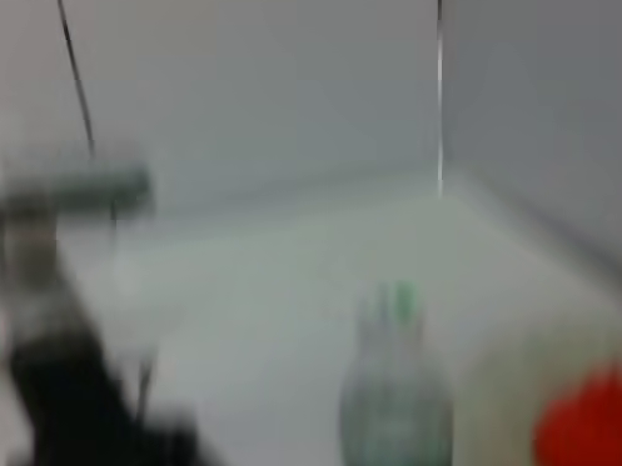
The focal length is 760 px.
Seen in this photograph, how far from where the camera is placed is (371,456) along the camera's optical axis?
1.309ft

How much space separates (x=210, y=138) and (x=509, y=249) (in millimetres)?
341

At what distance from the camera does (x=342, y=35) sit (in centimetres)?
82.5

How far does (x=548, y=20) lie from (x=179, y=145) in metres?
0.40

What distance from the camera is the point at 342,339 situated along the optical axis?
624 millimetres

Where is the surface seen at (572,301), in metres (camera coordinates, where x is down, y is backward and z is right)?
(0.058, -0.649, 0.222)

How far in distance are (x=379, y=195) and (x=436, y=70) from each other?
0.526ft

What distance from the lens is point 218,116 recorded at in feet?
2.72

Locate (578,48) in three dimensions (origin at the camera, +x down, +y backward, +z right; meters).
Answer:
(-0.158, -0.649, 0.228)

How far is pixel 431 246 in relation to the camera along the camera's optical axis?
2.476 ft

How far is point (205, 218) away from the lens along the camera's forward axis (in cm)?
85.2

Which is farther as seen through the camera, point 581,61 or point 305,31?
point 305,31

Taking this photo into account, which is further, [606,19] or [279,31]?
[279,31]

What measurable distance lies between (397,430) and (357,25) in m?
0.54

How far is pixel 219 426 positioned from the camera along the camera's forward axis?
541mm

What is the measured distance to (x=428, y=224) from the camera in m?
0.80

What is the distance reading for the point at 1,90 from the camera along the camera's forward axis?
0.75 m

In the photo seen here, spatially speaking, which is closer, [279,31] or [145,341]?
[145,341]

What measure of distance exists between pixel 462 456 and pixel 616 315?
0.701ft

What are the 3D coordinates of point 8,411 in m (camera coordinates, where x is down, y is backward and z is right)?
(0.134, -0.574, -0.227)

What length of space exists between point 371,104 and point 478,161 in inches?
5.50
